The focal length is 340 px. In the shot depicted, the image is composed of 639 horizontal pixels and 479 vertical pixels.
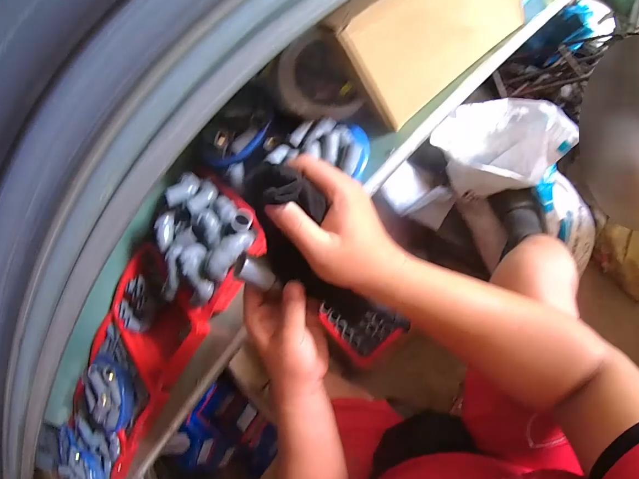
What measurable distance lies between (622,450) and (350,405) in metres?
0.61

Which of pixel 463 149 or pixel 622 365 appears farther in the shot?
pixel 463 149

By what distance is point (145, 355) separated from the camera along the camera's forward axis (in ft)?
2.03

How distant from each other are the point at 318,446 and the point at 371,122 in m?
0.52

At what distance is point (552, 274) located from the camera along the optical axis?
335 mm

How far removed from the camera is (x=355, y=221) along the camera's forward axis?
0.27 meters

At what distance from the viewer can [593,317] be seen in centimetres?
86.7

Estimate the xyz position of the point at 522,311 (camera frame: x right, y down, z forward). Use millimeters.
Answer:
(178, 63, 256)

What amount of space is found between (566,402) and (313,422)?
0.887 ft

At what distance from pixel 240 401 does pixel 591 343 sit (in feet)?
3.11

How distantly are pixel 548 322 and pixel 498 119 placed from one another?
2.024 ft

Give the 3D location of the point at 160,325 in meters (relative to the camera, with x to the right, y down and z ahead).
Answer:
(-0.366, 0.183, 0.690)

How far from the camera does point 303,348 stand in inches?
12.55

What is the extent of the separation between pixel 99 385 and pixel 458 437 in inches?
27.19

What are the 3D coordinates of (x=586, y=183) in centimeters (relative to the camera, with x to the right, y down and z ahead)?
(86.9, -20.5, 85.7)

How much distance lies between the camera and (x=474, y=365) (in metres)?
0.28

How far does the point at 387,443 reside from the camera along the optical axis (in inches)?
18.25

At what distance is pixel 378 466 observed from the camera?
0.47 m

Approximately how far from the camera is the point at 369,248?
10.99 inches
